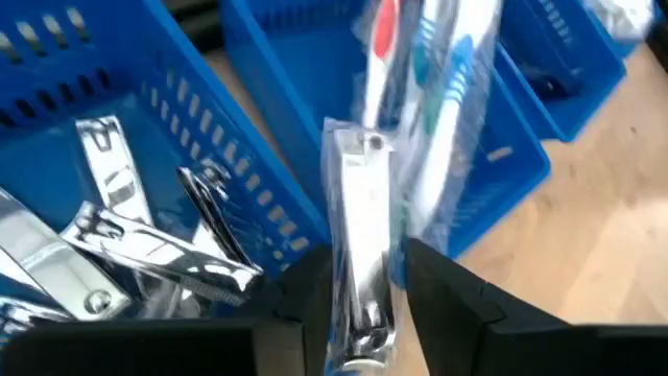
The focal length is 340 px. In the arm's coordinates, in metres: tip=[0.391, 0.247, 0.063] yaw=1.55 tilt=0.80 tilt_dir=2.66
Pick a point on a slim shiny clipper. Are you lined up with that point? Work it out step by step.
Slim shiny clipper: pixel (359, 251)
Where the gripper would land if it went straight down: (368, 251)
Gap right in the image ≈ -0.004 m
Gap up in the image ≈ 0.000 m
Image right, in the arm's axes = (cos(yaw), sin(yaw)) = (cos(1.55), sin(1.55)) = (0.021, 1.000)
Image up, in the arm's axes = (-sin(yaw), cos(yaw)) = (-1.000, 0.021)
Move = gap right × image right + gap up × image up = -0.004 × (0.021, 1.000) + 0.000 × (-1.000, 0.021) = (0.000, -0.004) m
Target = tip + move = (0.391, 0.247) + (0.000, -0.004) = (0.391, 0.243) m
Length of the move = √(0.000² + (-0.004)²) = 0.004 m
Lined up (within 0.02 m)? 0.004 < 0.02, so yes
